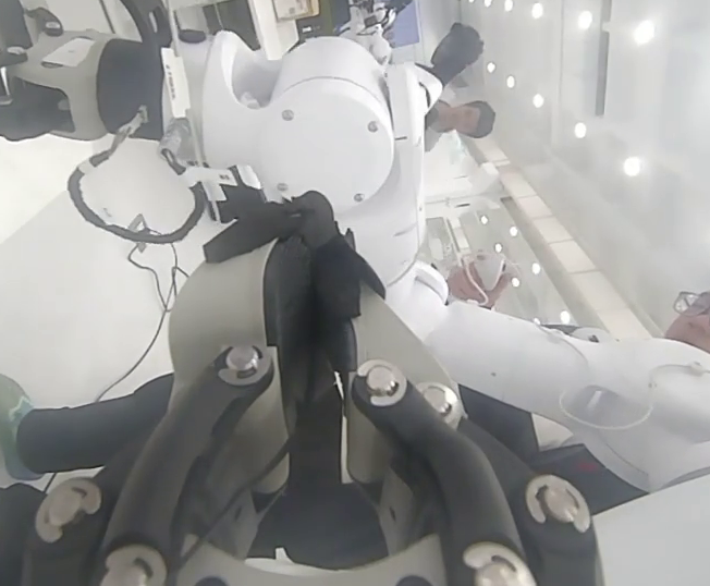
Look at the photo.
Q1. i need the depth for the point at (523, 179)
Report lengths in m. No need to be exact.
A1. The depth of the point at (523, 179) is 6.7 metres.

Q2. Tell me how far into the scene the point at (466, 0) sits, measured from the camera. Report lengths in m. No need to be exact.
A2. Along the camera's viewing axis, the point at (466, 0) is 6.5 metres out.

Q3. Which one is farther, camera-wise: the point at (133, 82) or the point at (519, 127)?
A3. Out of the point at (133, 82) and the point at (519, 127), the one further from the camera is the point at (519, 127).

Q4. Tell me whether the point at (169, 93) is closer to the camera than the point at (127, 190). Reply YES or NO.
A4. YES.

Q5. Can you estimate how far the point at (519, 127) is from the point at (523, 179) in m? No need to be exact.
A5. The point at (523, 179) and the point at (519, 127) sit about 0.7 metres from each other.

Q6. Check: the point at (138, 95) nearer than 0.2 metres to camera? Reply YES or NO.
A6. NO.

Q7. I'm wondering how far the point at (169, 93) is from the point at (127, 190). Report lengths in m. No need to be exact.
A7. In the real scene, the point at (127, 190) and the point at (169, 93) are separated by 1.8 metres, point to point.

